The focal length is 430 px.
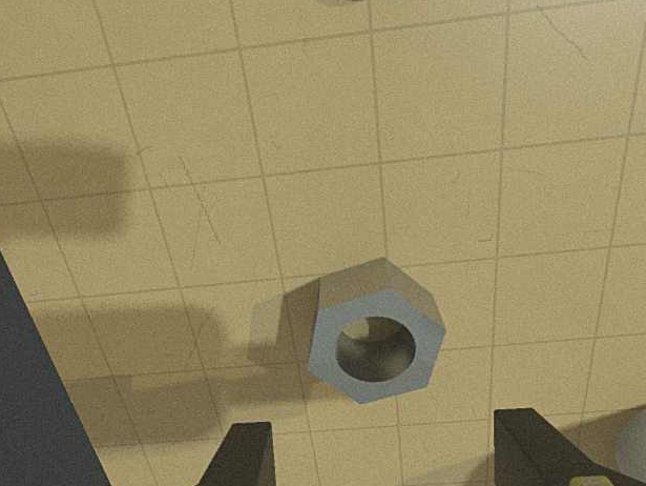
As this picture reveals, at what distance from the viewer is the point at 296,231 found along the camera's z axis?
0.139 m

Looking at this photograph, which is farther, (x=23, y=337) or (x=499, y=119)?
(x=23, y=337)

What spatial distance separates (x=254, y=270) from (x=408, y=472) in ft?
0.368

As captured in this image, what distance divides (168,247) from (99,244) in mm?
23

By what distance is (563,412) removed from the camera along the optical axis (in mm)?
167

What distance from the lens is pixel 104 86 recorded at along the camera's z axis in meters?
0.122

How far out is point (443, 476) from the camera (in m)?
0.184

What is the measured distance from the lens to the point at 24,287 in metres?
0.151

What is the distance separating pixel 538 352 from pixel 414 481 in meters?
0.079

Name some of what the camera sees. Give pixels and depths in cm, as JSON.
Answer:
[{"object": "nut", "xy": [381, 358], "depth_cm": 14.7}]

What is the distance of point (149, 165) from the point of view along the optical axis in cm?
13.1

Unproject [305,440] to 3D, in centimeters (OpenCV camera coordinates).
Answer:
(-0.7, 8.0, 17.7)

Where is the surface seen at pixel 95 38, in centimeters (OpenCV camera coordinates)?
(-6.1, -5.5, 11.7)

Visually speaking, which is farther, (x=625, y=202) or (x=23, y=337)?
(x=23, y=337)

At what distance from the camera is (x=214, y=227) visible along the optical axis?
0.139 m

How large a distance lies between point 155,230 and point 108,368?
0.063 m

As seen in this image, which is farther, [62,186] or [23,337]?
[23,337]

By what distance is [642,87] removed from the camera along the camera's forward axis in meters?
0.118
